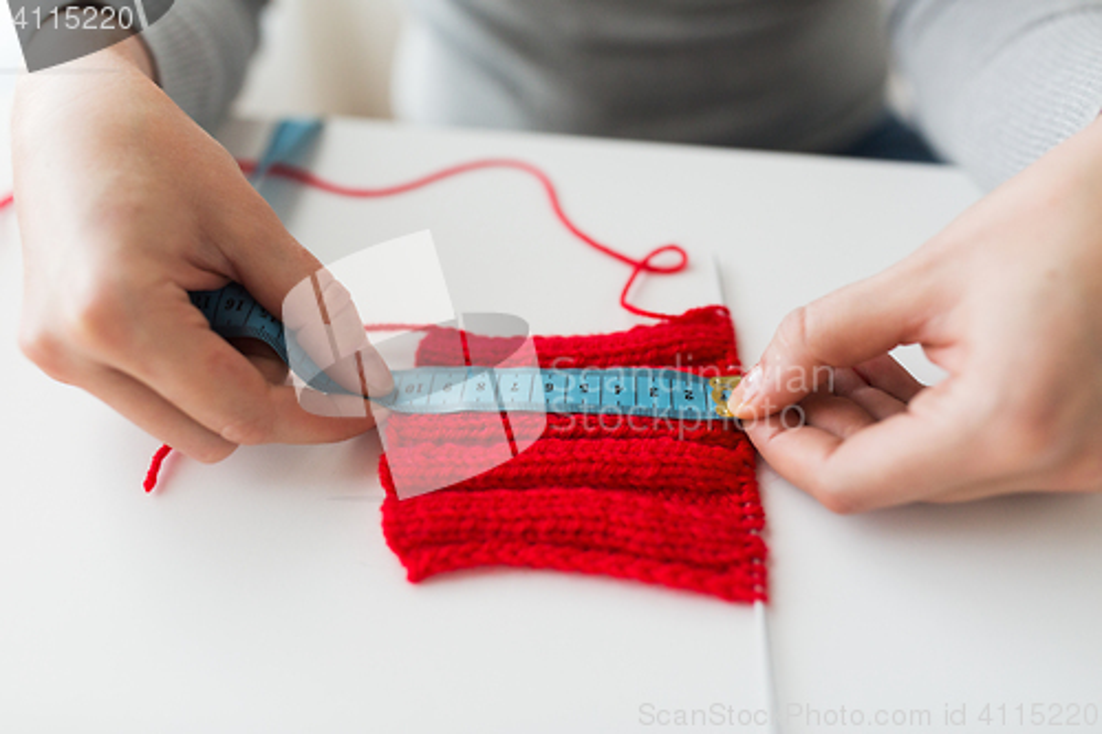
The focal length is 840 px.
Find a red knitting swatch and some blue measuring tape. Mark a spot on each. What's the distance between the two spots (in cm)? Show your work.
Red knitting swatch: pixel (587, 475), depth ≈ 23.6 cm
Blue measuring tape: pixel (468, 380), depth ≈ 24.9 cm
Difference in the image plane ≈ 4.4 cm
Depth difference = 24.9 - 23.6 = 1.3 cm
Total distance = √(difference in the image plane² + depth difference²) = √(4.4² + 1.3²) = 4.6 cm
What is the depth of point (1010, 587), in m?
0.217
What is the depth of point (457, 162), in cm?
31.6
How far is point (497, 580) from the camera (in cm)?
22.3
